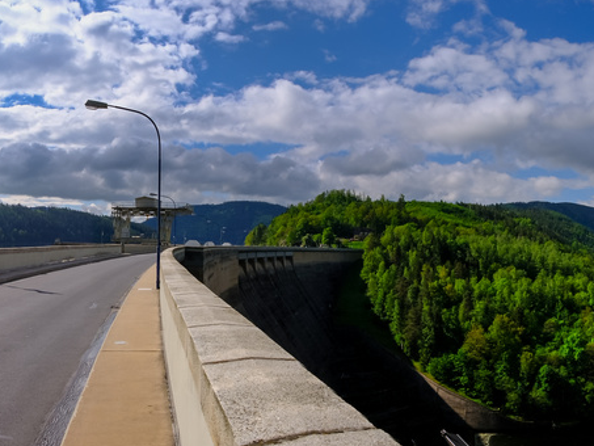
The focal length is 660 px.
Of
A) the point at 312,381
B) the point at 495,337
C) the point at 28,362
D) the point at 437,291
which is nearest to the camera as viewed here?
the point at 312,381

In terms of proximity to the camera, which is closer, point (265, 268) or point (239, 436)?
point (239, 436)

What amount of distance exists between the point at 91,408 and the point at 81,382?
2.28 meters

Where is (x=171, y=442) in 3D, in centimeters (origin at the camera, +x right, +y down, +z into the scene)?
(-108, 188, 555)

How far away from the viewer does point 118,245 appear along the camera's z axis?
69344mm

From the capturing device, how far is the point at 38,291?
73.5 feet

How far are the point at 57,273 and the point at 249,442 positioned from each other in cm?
3220

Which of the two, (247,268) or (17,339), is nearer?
(17,339)

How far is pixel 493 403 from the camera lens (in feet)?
190

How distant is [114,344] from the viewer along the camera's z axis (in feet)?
36.7

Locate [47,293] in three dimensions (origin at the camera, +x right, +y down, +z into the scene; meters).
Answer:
(-8.36, 2.39, 22.05)

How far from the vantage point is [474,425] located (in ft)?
177

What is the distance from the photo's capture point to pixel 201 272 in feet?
103

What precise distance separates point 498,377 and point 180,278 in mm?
51484

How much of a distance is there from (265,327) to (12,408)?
3442 cm

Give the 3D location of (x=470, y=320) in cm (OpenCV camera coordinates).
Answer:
(1906, 1089, 7219)

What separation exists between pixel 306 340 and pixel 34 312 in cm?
3912

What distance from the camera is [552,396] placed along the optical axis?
5770cm

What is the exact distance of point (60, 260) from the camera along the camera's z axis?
140 ft

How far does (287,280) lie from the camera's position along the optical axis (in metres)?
63.6

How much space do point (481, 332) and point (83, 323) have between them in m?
55.5

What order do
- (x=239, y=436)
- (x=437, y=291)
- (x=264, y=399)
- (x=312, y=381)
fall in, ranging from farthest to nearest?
1. (x=437, y=291)
2. (x=312, y=381)
3. (x=264, y=399)
4. (x=239, y=436)
